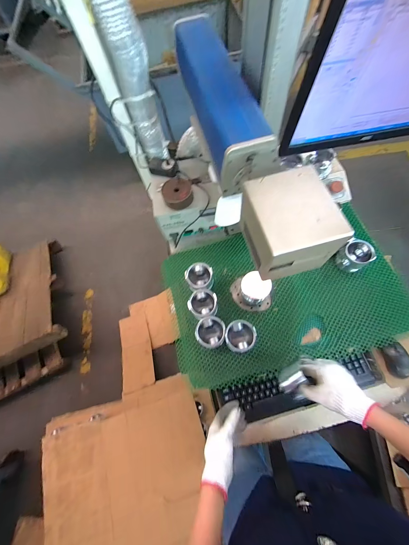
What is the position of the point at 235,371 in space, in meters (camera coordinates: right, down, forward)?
(0.083, 0.265, 0.577)

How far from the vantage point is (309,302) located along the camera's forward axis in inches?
25.14

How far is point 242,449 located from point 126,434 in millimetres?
578

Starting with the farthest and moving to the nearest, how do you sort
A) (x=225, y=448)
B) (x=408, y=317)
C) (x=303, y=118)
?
1. (x=408, y=317)
2. (x=303, y=118)
3. (x=225, y=448)

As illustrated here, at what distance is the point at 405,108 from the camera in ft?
1.577

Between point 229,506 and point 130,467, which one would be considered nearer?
point 229,506

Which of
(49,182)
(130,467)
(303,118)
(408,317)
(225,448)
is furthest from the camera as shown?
(49,182)

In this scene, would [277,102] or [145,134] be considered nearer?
[277,102]

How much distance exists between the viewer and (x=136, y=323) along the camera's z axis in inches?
56.56

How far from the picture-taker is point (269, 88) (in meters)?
0.386

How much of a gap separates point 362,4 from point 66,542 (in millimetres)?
1815

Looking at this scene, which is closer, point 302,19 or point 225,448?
point 302,19

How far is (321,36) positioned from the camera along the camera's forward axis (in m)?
0.340

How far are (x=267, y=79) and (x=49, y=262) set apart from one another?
165.7cm

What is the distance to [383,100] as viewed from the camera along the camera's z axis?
0.454 metres

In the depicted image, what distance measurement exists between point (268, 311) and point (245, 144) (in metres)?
0.452

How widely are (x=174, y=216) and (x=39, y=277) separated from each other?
122.9 centimetres

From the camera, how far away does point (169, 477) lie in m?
0.963

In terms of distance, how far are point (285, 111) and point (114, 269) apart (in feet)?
5.751

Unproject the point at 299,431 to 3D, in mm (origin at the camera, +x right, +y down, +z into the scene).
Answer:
(264, 441, 598)

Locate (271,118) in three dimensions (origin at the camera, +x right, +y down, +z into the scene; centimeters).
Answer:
(13.5, -30.8, 43.1)

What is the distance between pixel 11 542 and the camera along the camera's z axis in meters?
1.056

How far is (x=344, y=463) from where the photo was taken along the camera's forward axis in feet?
1.718
